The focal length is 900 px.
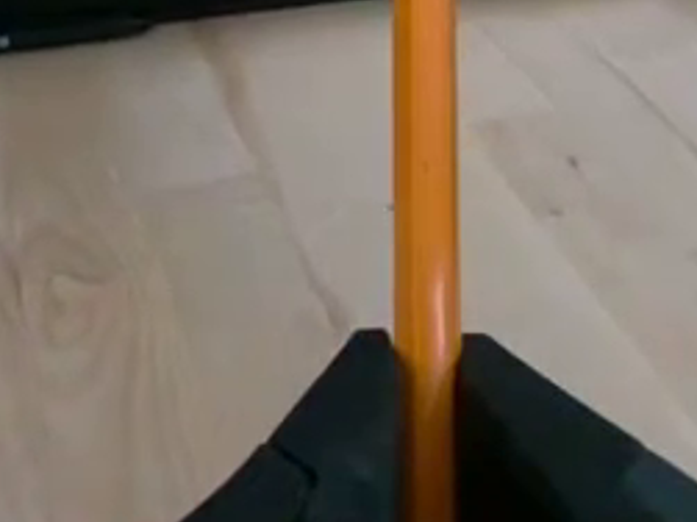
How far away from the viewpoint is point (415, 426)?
9.1 centimetres

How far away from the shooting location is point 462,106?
0.39 m

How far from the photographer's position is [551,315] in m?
0.31

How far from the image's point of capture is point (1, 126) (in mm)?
353

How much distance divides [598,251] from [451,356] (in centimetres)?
25.4

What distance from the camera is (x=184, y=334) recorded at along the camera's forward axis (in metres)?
0.29

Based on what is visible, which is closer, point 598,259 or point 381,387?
point 381,387

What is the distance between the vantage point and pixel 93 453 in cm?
25.3

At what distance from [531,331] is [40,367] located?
0.16 metres

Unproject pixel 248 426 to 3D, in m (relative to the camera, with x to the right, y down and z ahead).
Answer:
(-0.029, 0.048, 0.265)

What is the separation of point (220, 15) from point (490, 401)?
0.37 meters

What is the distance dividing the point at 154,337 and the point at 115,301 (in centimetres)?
2.1

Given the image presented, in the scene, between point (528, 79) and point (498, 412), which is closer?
point (498, 412)

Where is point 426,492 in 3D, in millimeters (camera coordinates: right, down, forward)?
(8, 22, 89)

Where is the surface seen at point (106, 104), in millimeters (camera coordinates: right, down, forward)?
(-100, -65, 368)

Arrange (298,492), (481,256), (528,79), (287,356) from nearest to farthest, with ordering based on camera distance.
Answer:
(298,492)
(287,356)
(481,256)
(528,79)

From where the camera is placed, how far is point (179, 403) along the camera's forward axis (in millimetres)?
268

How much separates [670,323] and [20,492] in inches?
8.38

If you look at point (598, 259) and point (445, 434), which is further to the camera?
point (598, 259)

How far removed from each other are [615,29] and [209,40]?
20.4 cm

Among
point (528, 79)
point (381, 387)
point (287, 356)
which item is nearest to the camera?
point (381, 387)

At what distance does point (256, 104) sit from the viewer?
0.38 meters

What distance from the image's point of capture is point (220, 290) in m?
0.30
